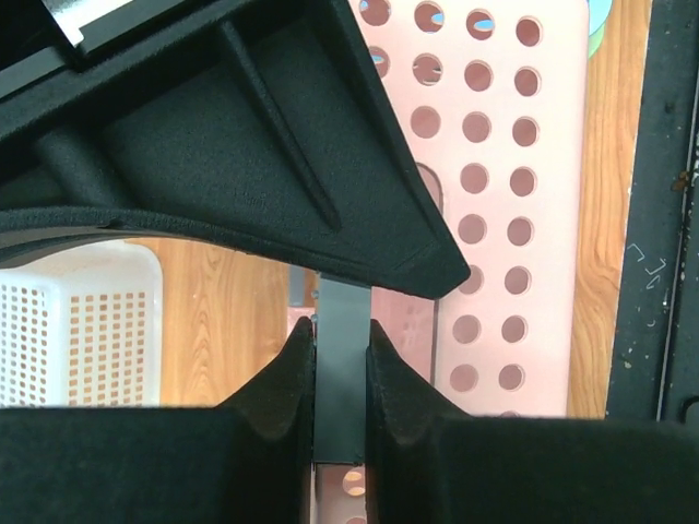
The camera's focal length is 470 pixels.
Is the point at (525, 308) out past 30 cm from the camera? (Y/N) N
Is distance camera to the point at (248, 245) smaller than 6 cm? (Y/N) N
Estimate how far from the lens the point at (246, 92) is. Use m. 0.099 m
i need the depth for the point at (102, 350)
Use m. 0.479 m
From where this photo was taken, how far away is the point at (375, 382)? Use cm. 9.4 cm
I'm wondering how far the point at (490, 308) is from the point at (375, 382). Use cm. 5.8 cm
